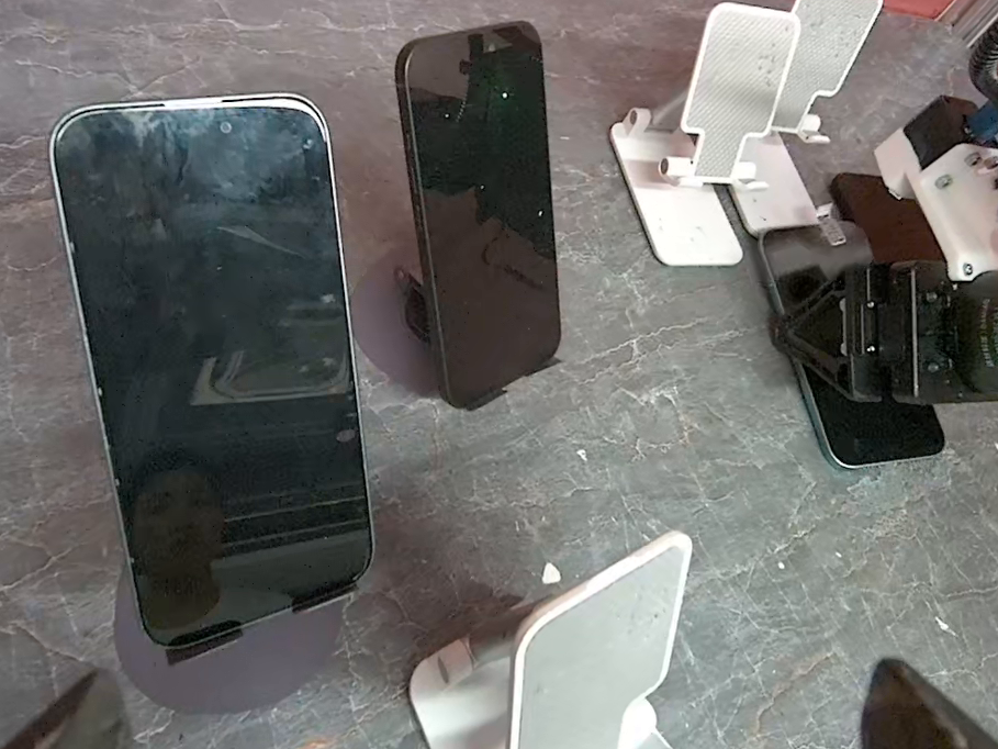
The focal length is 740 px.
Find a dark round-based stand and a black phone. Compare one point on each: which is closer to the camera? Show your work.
Dark round-based stand: at (243, 675), depth ~ 27.3 cm
Black phone: at (191, 186), depth ~ 20.0 cm
Comparison: 20.0 < 27.3
Answer: black phone
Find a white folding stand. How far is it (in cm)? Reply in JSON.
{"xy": [536, 716], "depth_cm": 20.9}
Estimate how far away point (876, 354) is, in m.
0.38
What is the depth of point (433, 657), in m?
0.29
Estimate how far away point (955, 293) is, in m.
0.36
